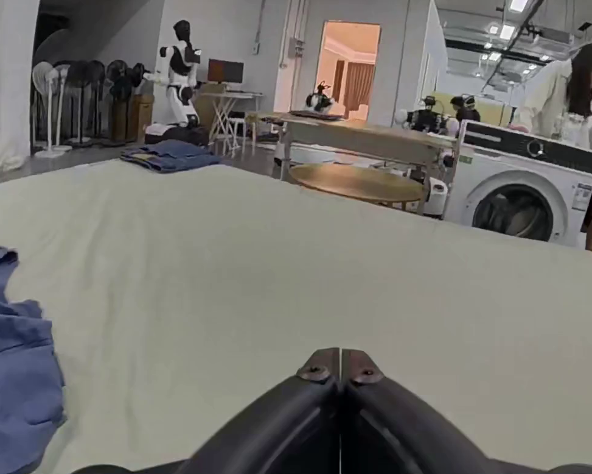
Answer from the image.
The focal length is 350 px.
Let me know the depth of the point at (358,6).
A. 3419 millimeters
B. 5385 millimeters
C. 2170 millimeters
B. 5385 millimeters
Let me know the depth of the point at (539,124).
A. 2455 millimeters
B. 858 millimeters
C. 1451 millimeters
C. 1451 millimeters
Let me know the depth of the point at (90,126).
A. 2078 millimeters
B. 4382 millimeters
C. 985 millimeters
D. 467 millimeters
B. 4382 millimeters
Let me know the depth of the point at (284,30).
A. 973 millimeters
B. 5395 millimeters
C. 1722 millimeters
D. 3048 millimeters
B. 5395 millimeters
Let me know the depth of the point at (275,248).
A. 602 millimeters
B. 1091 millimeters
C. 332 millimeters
A. 602 millimeters
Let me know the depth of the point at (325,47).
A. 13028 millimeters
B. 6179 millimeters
B. 6179 millimeters
